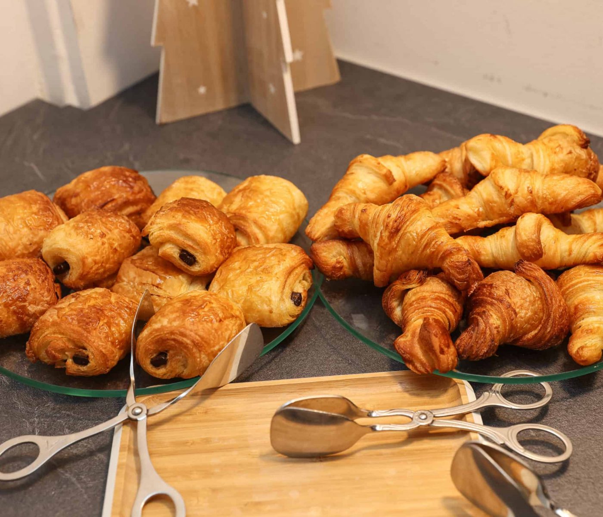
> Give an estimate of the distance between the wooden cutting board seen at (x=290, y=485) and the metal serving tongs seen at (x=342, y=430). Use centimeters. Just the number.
4.8
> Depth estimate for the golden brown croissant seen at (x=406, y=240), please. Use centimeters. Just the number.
68.7
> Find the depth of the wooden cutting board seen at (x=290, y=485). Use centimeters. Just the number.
60.2
